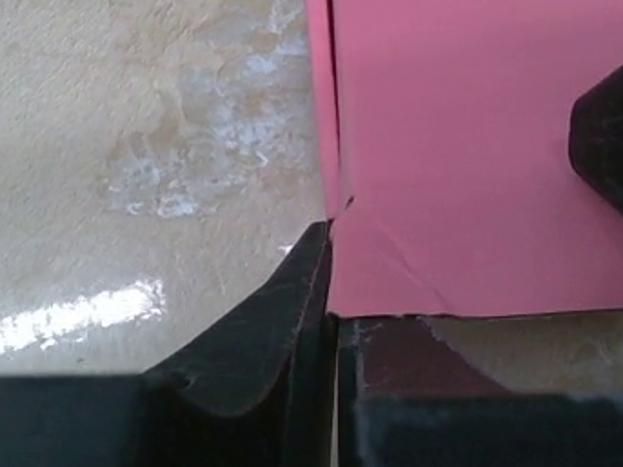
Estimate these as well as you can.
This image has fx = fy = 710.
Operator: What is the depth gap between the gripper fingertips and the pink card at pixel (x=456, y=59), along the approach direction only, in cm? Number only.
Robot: 3
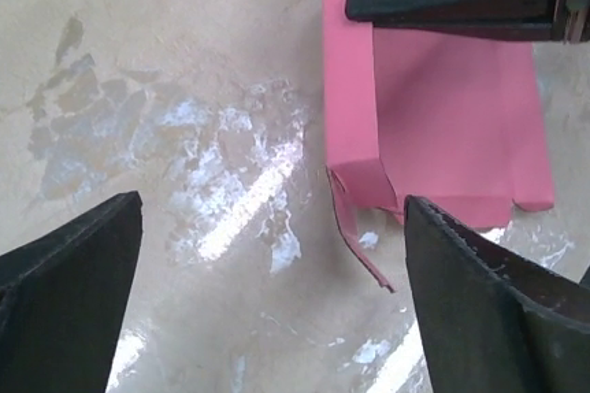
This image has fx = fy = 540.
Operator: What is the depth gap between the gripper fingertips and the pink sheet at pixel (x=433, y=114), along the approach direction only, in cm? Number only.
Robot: 14
